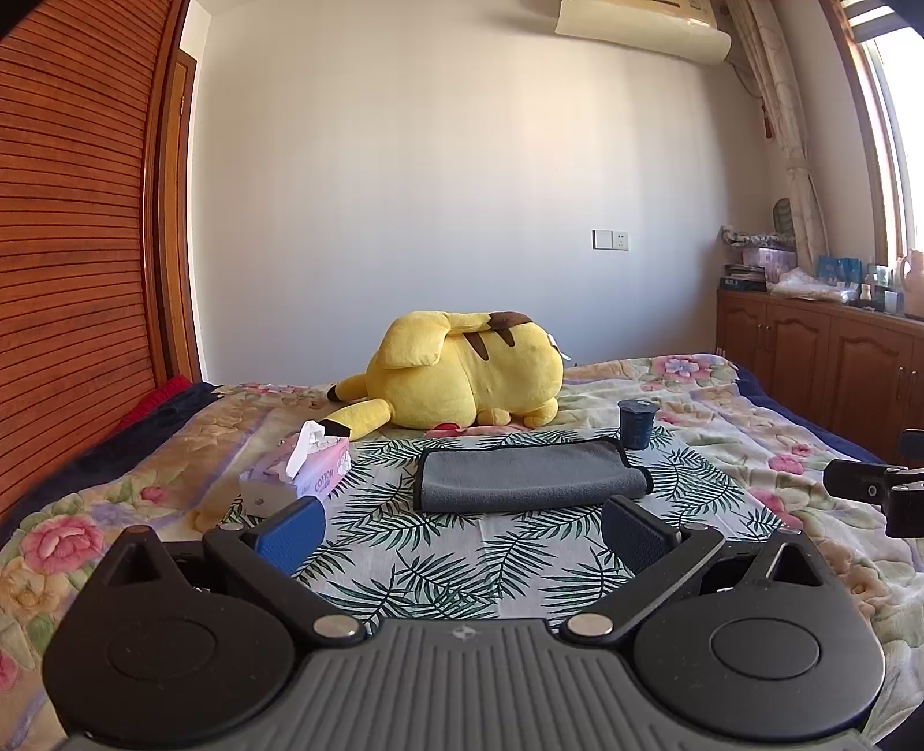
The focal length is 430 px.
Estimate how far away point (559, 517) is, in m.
0.465
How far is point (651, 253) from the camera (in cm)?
172.3
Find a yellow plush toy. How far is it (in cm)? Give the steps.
Pixel: (438, 368)
Edges: (438, 312), (445, 422)
Size in pixels = √((445 − 438)² + (422 − 312)²) = 110 px
Physical size ≈ 20.9 cm
Distance from the camera = focal length × physical size ÷ size in pixels = 430 × 20.9 ÷ 110 = 81.7 cm
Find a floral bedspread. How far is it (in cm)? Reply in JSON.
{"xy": [184, 486], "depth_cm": 52.9}
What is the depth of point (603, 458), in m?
0.585
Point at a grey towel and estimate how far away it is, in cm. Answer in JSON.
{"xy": [508, 478], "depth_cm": 54.3}
